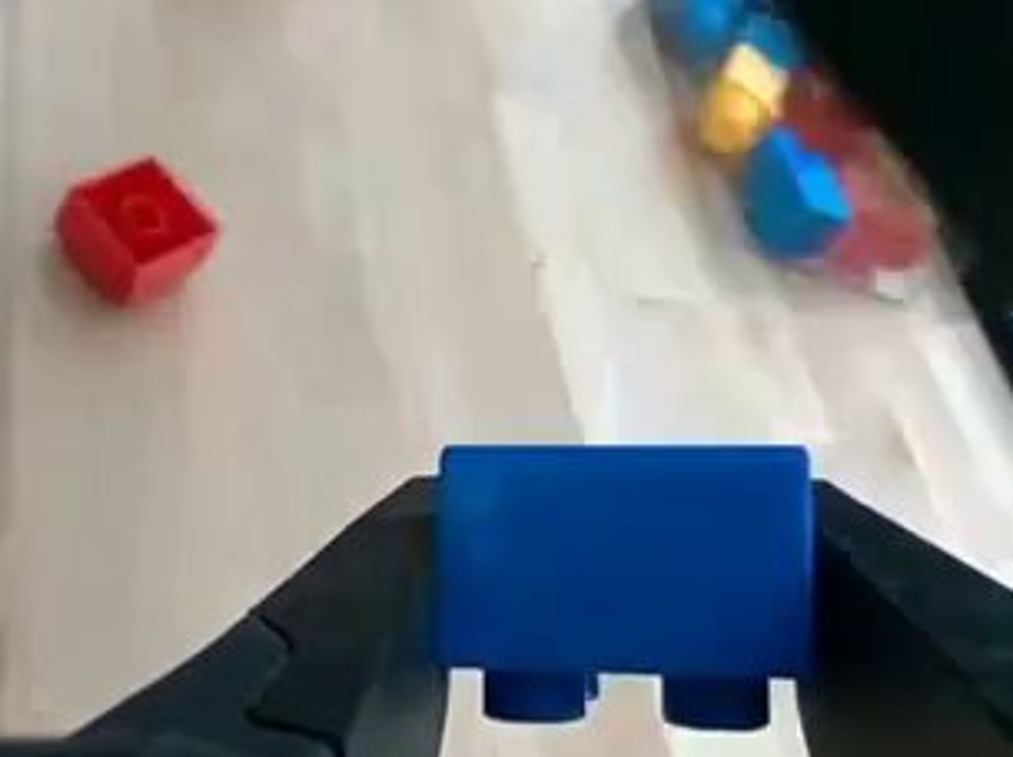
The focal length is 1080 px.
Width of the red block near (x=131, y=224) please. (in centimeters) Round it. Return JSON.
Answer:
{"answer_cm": 4}
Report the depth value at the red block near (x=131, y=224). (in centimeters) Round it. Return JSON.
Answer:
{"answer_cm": 30}
